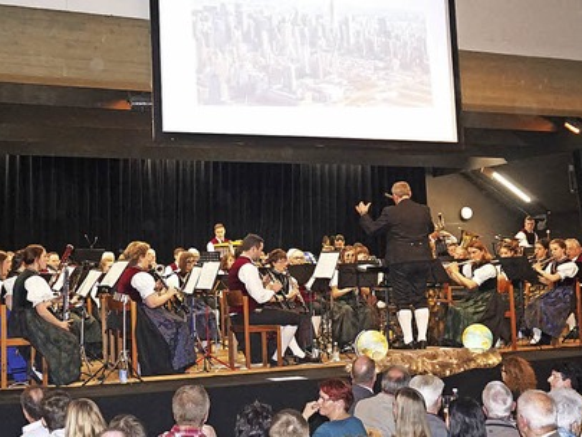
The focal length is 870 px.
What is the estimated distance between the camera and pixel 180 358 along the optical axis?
752 cm

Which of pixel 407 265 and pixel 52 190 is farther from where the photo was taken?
pixel 52 190

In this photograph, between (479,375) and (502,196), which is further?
(502,196)

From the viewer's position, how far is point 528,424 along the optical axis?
3487 millimetres

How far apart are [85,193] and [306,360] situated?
26.3 feet

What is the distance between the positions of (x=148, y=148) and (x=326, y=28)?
6686 millimetres

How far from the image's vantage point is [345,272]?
8.62 m

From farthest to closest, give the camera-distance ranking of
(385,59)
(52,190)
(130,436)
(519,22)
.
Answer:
(52,190) > (519,22) > (385,59) > (130,436)

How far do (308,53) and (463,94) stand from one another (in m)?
2.35

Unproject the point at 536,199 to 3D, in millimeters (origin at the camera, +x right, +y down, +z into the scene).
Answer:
(4604, -364, 16616)

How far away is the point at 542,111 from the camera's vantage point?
35.1 feet

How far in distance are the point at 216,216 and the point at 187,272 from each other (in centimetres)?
769

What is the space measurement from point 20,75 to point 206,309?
2991 millimetres

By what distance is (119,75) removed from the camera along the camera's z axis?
8.52 m

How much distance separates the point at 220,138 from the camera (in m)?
8.08

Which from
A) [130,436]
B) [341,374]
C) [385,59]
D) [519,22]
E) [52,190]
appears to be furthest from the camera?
[52,190]

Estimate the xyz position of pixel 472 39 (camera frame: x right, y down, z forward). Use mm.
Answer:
(2092, -2070, 10215)

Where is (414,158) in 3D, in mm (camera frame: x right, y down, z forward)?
(2392, -1156, 17063)

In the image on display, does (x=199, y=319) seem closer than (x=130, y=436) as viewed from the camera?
No

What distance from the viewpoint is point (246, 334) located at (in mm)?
7799

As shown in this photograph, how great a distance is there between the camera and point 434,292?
32.7 feet

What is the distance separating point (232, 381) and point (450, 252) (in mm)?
4442

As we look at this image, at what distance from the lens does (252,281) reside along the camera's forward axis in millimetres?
7738
